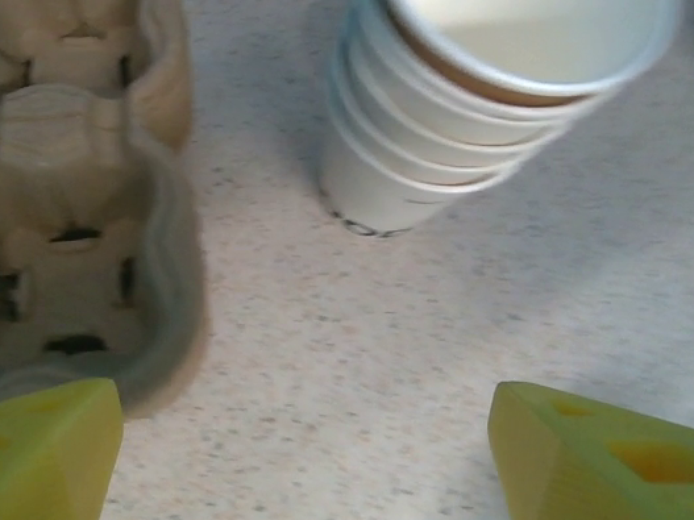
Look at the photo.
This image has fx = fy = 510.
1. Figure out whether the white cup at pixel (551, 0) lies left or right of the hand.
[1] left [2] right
[2] right
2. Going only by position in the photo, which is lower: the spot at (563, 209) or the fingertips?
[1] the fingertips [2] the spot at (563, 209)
[1] the fingertips
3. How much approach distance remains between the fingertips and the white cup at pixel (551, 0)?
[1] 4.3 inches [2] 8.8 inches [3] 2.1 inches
[1] 4.3 inches
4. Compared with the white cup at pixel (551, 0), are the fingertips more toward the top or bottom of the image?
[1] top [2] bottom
[2] bottom
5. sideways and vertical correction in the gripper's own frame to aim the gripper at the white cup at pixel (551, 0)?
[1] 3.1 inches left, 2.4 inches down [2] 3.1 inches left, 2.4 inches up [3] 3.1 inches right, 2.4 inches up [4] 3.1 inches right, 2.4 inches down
[3] 3.1 inches right, 2.4 inches up
